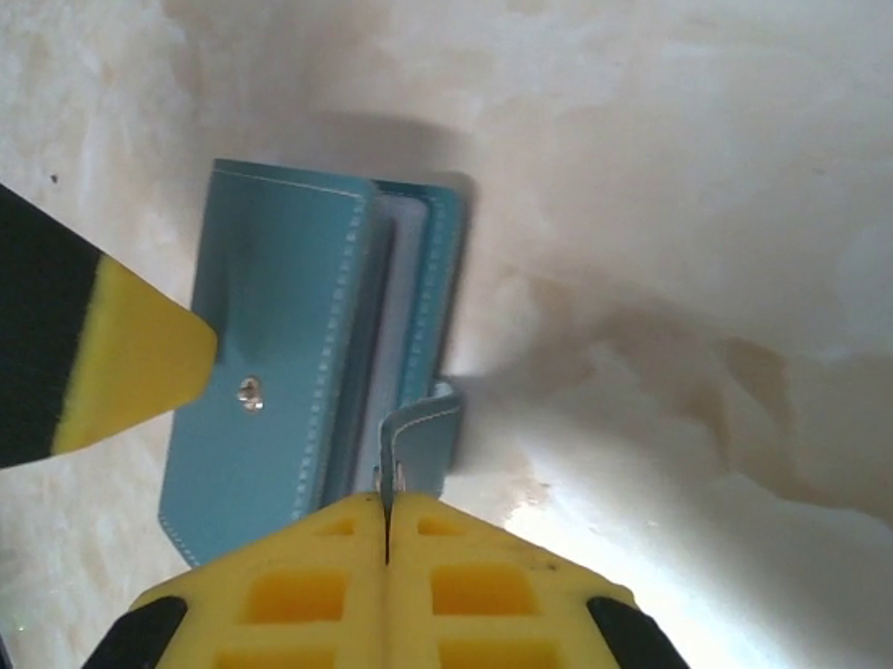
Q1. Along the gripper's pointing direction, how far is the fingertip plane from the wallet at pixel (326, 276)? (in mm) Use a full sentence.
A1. The remaining forward travel before the fingers are even with the wallet at pixel (326, 276) is 50 millimeters.

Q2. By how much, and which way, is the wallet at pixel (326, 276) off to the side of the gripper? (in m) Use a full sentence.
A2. The left/right displacement of the wallet at pixel (326, 276) relative to the tool tip is 0.013 meters to the left.

